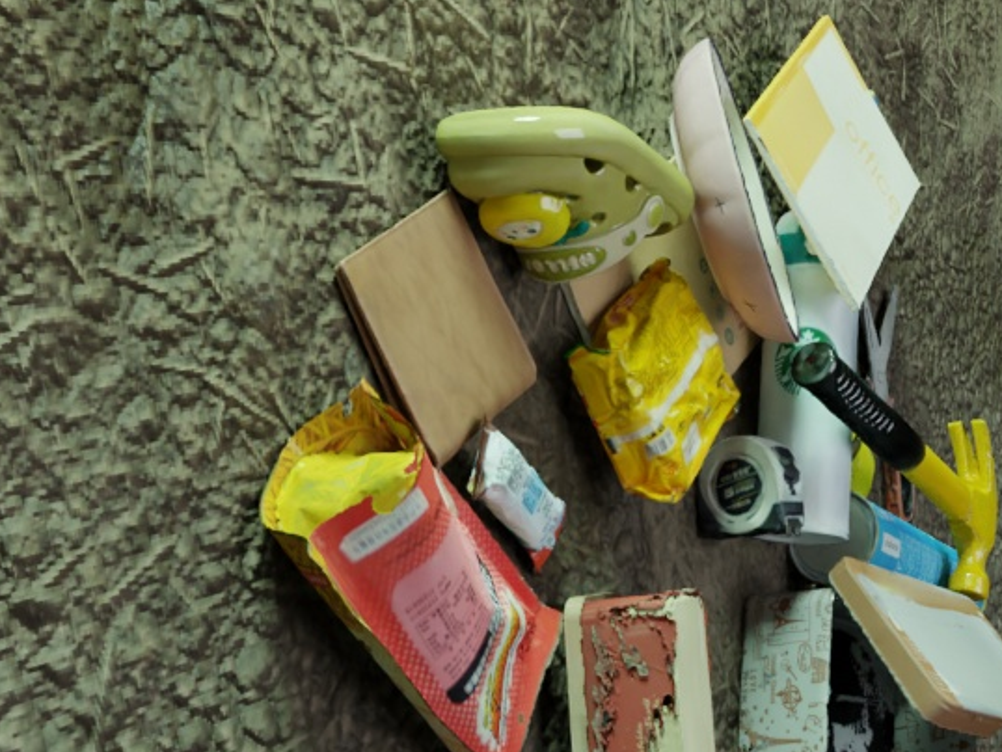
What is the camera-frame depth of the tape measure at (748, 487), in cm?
108.7
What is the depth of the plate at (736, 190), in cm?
105.6
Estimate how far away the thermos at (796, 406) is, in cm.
115.7
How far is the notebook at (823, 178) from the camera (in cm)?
116.4
